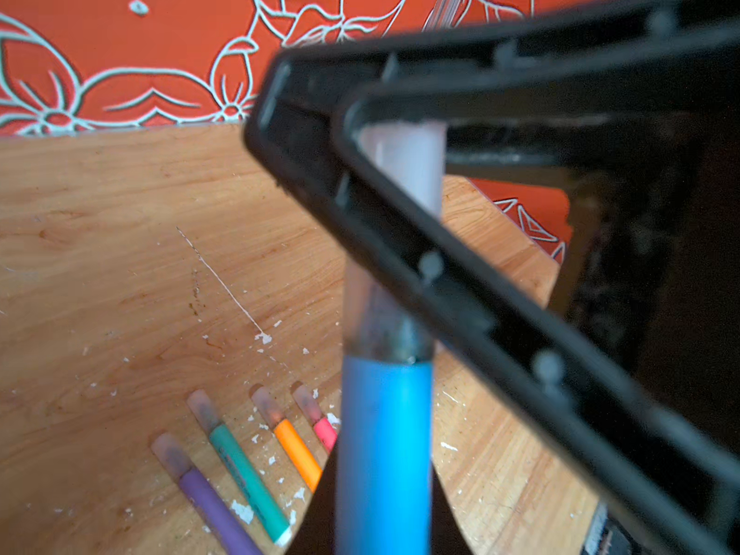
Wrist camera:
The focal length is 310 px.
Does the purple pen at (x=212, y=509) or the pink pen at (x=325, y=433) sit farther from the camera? The pink pen
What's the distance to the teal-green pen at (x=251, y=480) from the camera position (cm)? Approximately 26cm
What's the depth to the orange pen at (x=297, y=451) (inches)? Approximately 11in
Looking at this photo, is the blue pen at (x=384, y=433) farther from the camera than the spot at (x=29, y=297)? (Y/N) N
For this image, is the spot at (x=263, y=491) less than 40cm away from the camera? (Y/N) Y
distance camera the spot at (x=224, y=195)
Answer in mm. Approximately 431mm
